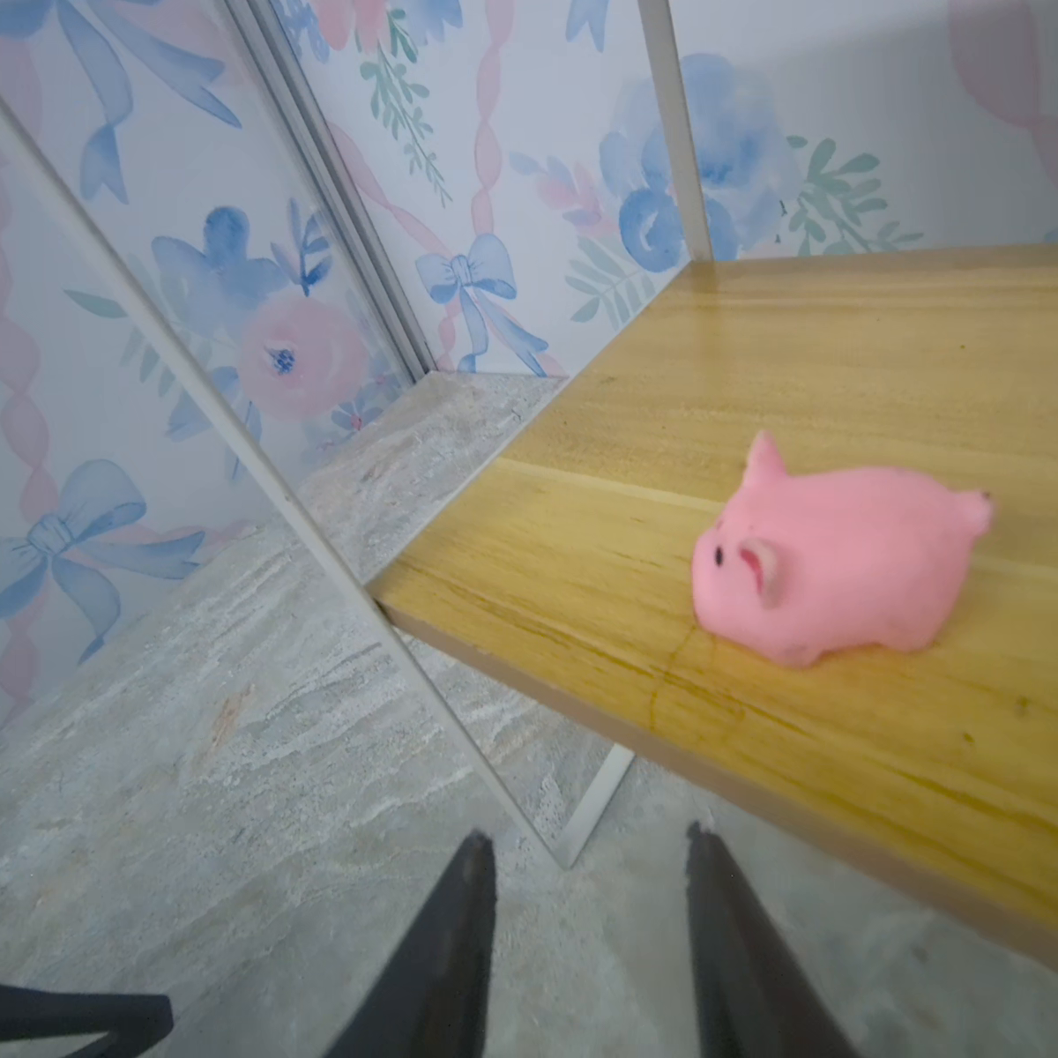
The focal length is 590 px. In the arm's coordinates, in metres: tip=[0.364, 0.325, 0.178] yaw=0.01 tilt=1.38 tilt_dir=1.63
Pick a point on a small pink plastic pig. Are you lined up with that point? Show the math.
Small pink plastic pig: at (833, 560)
Where the gripper would land if lowered vertically: (587, 871)
Error right in the image ≈ 0.048 m
Error up in the image ≈ 0.029 m
Image right, in the arm's axes = (cos(yaw), sin(yaw)) = (cos(0.01), sin(0.01)) = (1.000, 0.010)
Image up, in the arm's axes = (-sin(yaw), cos(yaw)) = (-0.010, 1.000)
Move = error right · image right + error up · image up = 0.048 · (1.000, 0.010) + 0.029 · (-0.010, 1.000) = (0.048, 0.029) m
Target = tip + move = (0.364, 0.325) + (0.048, 0.029) = (0.412, 0.354) m
Length of the move = √(0.048² + 0.029²) = 0.056 m
Lined up (within 0.02 m)? 0.056 ≥ 0.02, so no
